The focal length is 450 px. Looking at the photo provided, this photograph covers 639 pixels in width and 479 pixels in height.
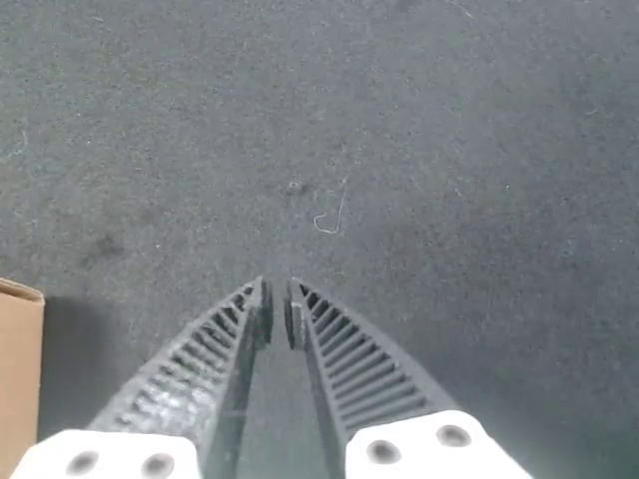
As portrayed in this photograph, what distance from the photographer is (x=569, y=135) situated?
7.34 inches

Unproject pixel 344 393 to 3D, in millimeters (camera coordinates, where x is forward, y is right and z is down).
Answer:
(91, 6, 32)

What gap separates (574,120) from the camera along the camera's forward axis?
18.8 centimetres

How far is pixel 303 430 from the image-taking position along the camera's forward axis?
0.548 feet

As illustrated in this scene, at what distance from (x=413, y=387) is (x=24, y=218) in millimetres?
196

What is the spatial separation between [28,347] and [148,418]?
12.5 cm

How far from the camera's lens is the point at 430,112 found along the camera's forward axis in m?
0.198

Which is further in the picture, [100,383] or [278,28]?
[278,28]

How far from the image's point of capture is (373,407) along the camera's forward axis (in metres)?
0.087

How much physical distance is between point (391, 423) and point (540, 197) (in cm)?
13.4

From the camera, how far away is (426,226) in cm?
18.3

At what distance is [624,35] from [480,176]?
0.093 m

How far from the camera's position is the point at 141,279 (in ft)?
0.629

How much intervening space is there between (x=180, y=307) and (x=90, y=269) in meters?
0.045

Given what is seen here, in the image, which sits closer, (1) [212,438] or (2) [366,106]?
(1) [212,438]

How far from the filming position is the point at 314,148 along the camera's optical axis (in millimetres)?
200

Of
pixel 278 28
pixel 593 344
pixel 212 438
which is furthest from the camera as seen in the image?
pixel 278 28

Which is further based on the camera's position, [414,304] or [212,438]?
[414,304]

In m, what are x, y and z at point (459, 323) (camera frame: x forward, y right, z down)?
(0.170, 0.055, 0.034)

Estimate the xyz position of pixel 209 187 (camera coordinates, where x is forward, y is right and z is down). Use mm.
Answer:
(201, -46, -20)

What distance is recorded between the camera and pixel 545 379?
0.527 ft

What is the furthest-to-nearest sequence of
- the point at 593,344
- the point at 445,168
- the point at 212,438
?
1. the point at 445,168
2. the point at 593,344
3. the point at 212,438

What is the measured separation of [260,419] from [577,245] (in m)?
0.137
